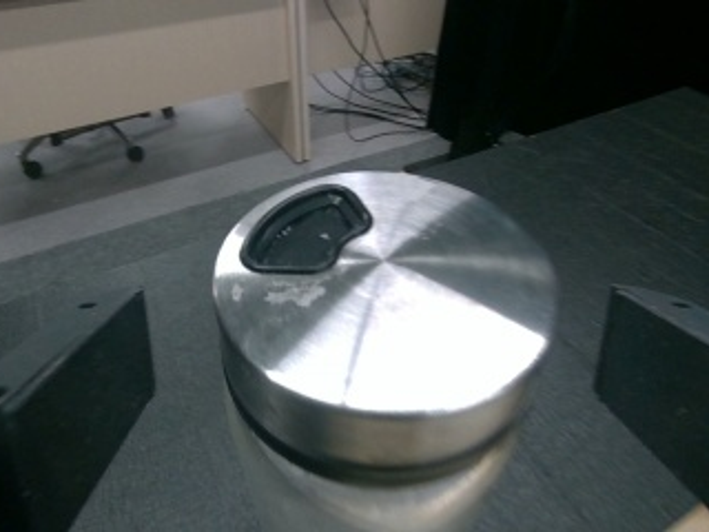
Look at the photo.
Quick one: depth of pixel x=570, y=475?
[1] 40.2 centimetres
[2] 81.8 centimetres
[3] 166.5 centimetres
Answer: 1
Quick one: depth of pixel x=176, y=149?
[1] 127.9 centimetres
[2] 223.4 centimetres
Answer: 2
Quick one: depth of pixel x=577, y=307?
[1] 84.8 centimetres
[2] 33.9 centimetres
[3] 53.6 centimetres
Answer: 3
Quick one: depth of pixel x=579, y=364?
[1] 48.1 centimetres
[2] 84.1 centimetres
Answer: 1
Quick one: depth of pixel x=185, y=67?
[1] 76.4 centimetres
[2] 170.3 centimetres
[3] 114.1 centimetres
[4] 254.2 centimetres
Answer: 2
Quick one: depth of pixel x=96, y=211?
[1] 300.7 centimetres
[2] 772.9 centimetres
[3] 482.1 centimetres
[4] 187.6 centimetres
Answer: 4
